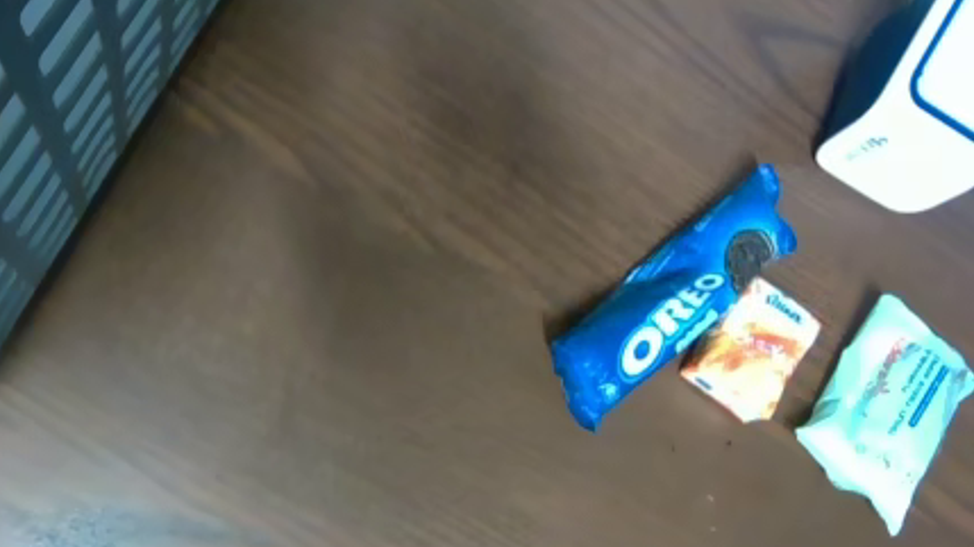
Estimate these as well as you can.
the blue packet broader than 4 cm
Yes.
